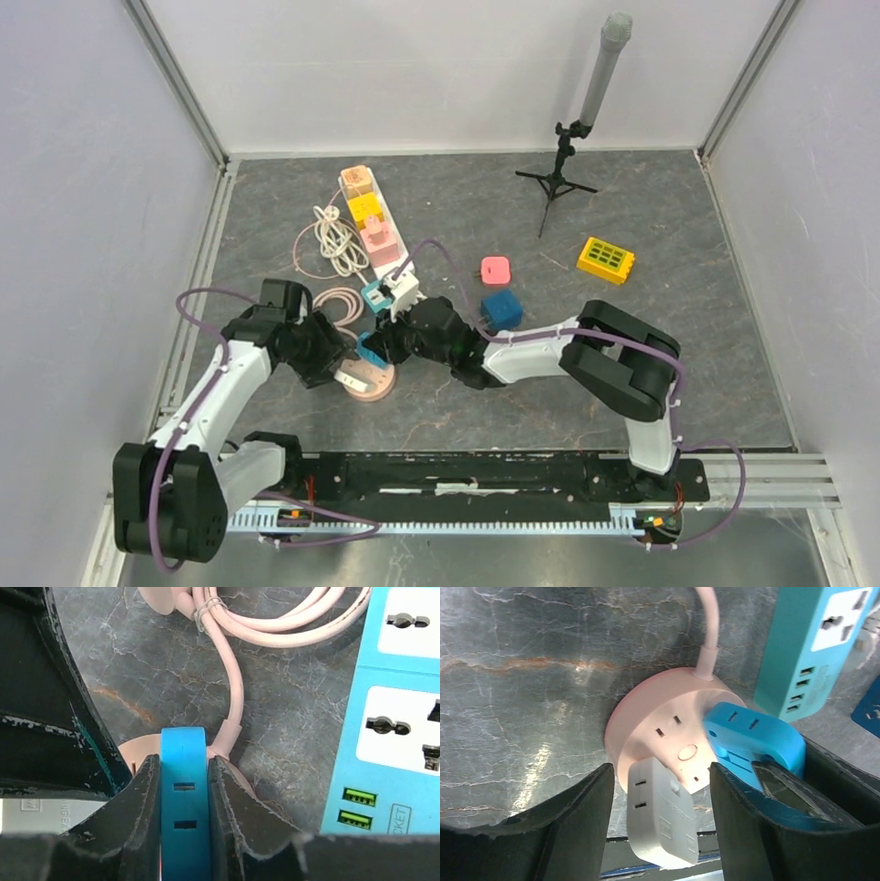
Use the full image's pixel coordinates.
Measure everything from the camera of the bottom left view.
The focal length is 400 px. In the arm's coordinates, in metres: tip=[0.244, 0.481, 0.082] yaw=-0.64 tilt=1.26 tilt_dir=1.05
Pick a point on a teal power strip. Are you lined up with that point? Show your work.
Teal power strip: at (413, 699)
Where the gripper would land, going straight down: (186, 763)
Error right in the image ≈ 0.086 m
Error up in the image ≈ 0.027 m
Image right, in the arm's axes = (cos(yaw), sin(yaw)) = (cos(-0.64), sin(-0.64)) = (0.802, -0.597)
Image up, in the arm's axes = (-sin(yaw), cos(yaw)) = (0.597, 0.802)
Move = error right × image right + error up × image up = 0.086 × (0.802, -0.597) + 0.027 × (0.597, 0.802) = (0.085, -0.030) m
Goal = tip + move = (0.244, 0.481) + (0.085, -0.030) = (0.329, 0.451) m
Distance to move = √(0.085² + (-0.030)²) = 0.090 m
Lined up (within 0.02 m)? 0.090 ≥ 0.02, so no
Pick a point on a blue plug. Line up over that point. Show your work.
Blue plug: at (183, 819)
Where the gripper would land, going straight down: (186, 763)
Error right in the image ≈ 0.006 m
Error up in the image ≈ -0.023 m
Image right, in the arm's axes = (cos(yaw), sin(yaw)) = (cos(-0.64), sin(-0.64)) = (0.802, -0.597)
Image up, in the arm's axes = (-sin(yaw), cos(yaw)) = (0.597, 0.802)
Move = error right × image right + error up × image up = 0.006 × (0.802, -0.597) + (-0.023) × (0.597, 0.802) = (-0.009, -0.022) m
Goal = tip + move = (0.244, 0.481) + (-0.009, -0.022) = (0.235, 0.459) m
Distance to move = √((-0.009)² + (-0.022)²) = 0.024 m
Lined up before the move (within 0.02 m)? 0.024 ≥ 0.02, so no
